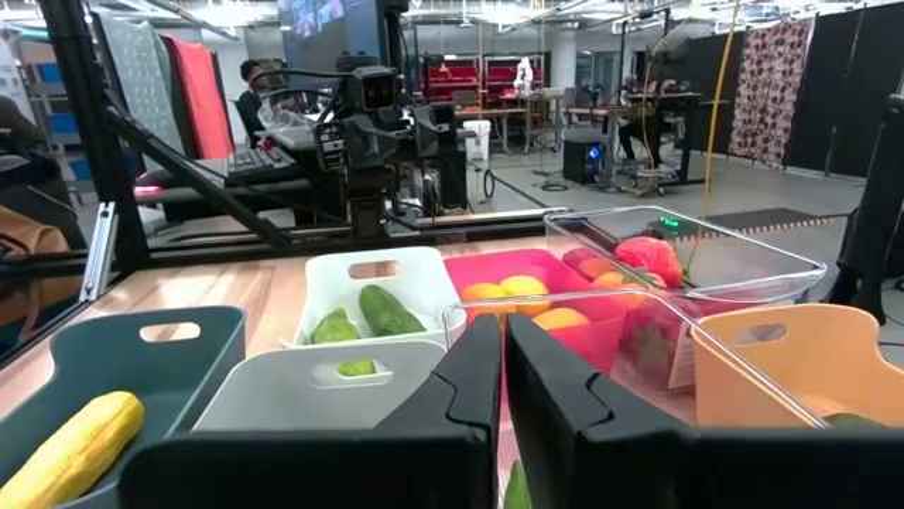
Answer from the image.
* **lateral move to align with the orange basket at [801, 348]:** 25.6 centimeters right
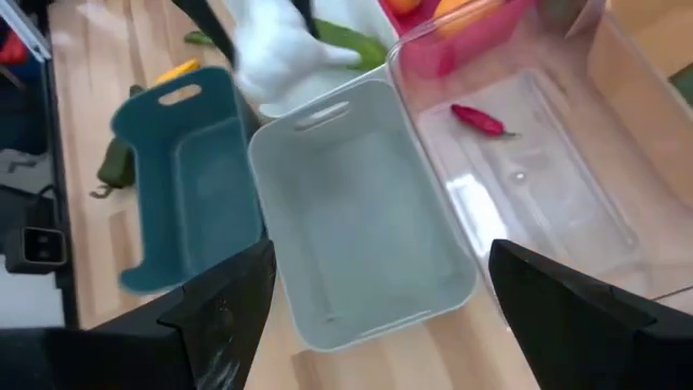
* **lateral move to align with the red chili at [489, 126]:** 12.1 centimeters right
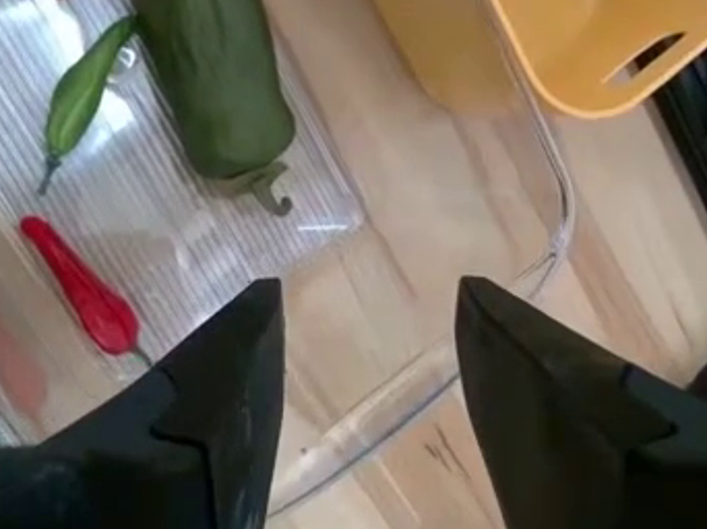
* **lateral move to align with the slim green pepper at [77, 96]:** 8.9 centimeters left
